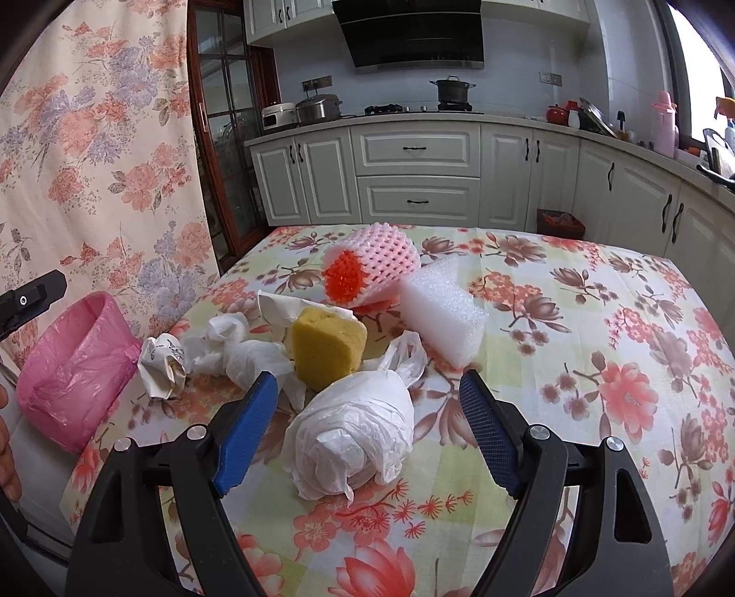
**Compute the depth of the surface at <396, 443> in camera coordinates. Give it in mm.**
134 mm

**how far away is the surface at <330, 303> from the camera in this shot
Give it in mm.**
315 mm

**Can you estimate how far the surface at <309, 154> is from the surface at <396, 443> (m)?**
1.817 m

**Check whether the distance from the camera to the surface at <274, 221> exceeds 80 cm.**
Yes

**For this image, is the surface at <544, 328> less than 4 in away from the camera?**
No

